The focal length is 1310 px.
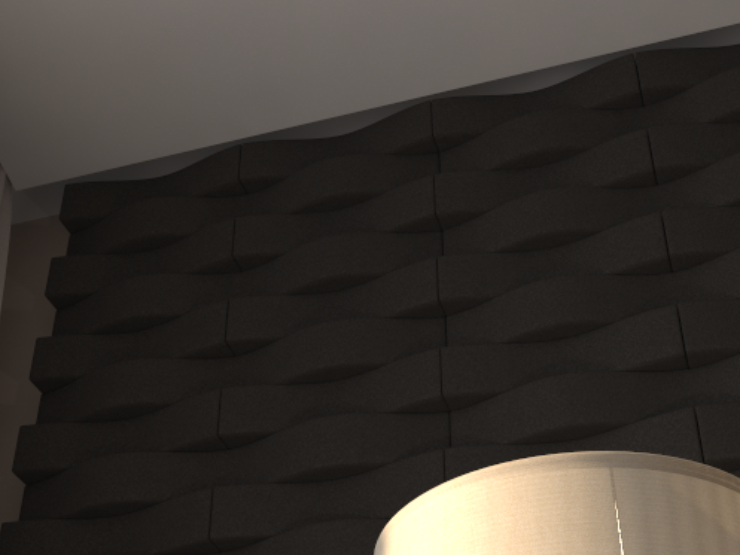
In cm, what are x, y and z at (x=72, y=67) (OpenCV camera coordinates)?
(-57, -40, 254)

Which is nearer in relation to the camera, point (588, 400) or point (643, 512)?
point (643, 512)

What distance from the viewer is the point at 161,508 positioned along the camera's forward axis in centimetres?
221

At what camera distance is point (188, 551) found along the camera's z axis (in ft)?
7.06

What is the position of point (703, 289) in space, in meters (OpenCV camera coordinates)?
(0.55, 0.02, 2.16)

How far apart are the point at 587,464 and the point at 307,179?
4.72 ft

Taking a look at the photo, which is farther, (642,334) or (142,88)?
(142,88)

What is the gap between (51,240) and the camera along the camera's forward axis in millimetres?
2821

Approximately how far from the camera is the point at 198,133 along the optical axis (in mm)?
2671

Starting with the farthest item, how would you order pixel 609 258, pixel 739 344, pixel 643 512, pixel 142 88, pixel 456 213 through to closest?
pixel 142 88 > pixel 456 213 > pixel 609 258 > pixel 739 344 > pixel 643 512

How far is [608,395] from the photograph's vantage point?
6.75 feet

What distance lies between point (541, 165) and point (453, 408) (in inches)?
20.9

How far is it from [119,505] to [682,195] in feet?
3.65

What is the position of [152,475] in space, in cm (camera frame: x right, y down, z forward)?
(-37, 34, 225)

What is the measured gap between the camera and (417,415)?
218cm

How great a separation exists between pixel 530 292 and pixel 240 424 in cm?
55

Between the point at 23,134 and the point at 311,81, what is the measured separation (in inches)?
23.8

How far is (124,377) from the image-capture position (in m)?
2.39

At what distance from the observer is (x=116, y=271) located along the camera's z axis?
261cm

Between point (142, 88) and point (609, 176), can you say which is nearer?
point (609, 176)

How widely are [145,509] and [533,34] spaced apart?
3.68 feet

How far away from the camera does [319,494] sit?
2.15m

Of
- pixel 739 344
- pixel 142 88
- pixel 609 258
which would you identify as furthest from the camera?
pixel 142 88
